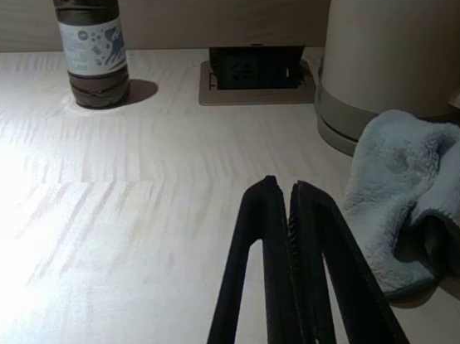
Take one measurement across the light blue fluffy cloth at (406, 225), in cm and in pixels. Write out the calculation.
Physical span ≈ 13.7 cm
Endpoints: (406, 298), (407, 114)
Span in the image = √((407 - 406)² + (298 - 114)²) = 184 px
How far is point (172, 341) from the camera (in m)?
0.335
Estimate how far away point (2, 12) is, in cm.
68.5
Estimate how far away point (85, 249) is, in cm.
40.5
